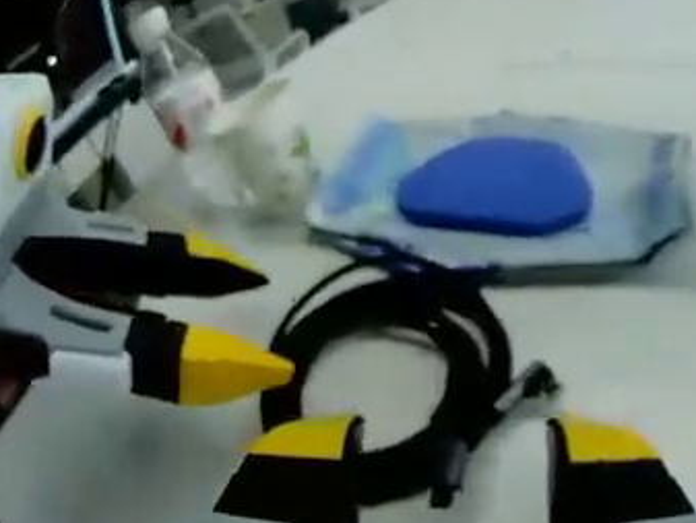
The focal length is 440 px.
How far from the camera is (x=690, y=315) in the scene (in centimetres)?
13.0

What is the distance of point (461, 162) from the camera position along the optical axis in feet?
0.799

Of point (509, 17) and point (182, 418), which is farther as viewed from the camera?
point (509, 17)

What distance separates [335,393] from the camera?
0.186m

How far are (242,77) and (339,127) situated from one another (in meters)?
1.813

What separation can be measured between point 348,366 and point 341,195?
11.6 cm

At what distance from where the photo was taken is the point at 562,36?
0.369 m

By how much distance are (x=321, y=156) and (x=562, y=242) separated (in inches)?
9.43

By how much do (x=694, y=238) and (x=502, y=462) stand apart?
0.130 m

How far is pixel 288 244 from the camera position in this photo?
28.6 centimetres

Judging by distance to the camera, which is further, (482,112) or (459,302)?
(482,112)

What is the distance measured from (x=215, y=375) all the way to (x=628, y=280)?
0.167 metres

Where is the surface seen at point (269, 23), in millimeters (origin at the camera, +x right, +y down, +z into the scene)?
(-883, -2291, 3847)

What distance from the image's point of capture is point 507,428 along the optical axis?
0.141m

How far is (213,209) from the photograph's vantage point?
0.386 metres

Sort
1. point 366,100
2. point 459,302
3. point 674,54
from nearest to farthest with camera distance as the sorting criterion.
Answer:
point 459,302 < point 674,54 < point 366,100

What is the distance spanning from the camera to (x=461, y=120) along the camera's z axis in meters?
0.278

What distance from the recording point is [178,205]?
0.434m

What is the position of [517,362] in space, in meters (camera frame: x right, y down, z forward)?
(0.064, 0.040, 0.157)

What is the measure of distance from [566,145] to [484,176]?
0.053 meters

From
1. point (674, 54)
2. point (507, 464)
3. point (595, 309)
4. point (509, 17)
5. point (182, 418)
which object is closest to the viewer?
point (507, 464)

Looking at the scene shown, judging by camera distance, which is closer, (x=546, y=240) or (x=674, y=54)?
(x=546, y=240)

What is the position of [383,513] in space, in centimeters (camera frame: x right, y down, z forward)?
(0.8, 9.0, 13.8)
